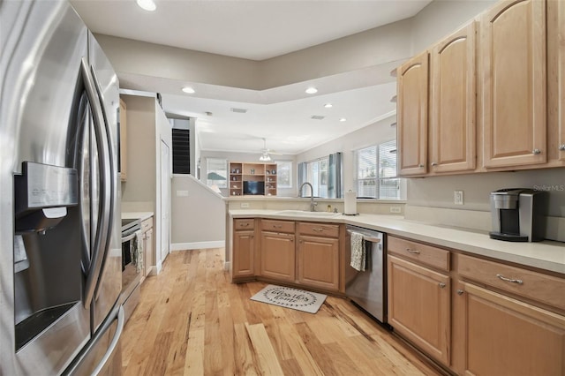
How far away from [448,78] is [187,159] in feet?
17.0

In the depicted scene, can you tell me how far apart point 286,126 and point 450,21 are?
4.19 m

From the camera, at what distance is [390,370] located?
1681mm

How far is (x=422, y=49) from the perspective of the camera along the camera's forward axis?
7.47 ft

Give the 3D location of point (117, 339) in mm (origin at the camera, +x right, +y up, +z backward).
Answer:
(-638, -586, -964)

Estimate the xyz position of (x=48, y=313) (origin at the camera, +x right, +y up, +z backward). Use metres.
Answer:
(-0.63, -0.34, -0.67)

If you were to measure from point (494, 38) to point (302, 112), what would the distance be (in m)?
3.50

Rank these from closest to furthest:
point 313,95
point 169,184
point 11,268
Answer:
point 11,268, point 313,95, point 169,184

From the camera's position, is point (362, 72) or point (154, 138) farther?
point (154, 138)

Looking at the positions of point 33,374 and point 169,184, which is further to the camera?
point 169,184

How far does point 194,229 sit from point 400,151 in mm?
4047

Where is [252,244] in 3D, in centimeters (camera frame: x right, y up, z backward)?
(-38, -73, -320)

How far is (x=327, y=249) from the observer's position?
9.10ft

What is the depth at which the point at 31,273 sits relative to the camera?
644 millimetres

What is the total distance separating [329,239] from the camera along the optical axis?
2.76 metres

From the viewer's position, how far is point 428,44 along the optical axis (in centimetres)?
222

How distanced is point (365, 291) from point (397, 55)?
2.30 metres

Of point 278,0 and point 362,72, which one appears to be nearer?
point 278,0

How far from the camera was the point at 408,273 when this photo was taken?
1885 mm

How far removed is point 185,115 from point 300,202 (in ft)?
10.7

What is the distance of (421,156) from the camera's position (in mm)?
2133

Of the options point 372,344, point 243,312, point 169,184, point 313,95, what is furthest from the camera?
point 169,184

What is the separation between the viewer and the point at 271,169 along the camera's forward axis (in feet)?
33.5
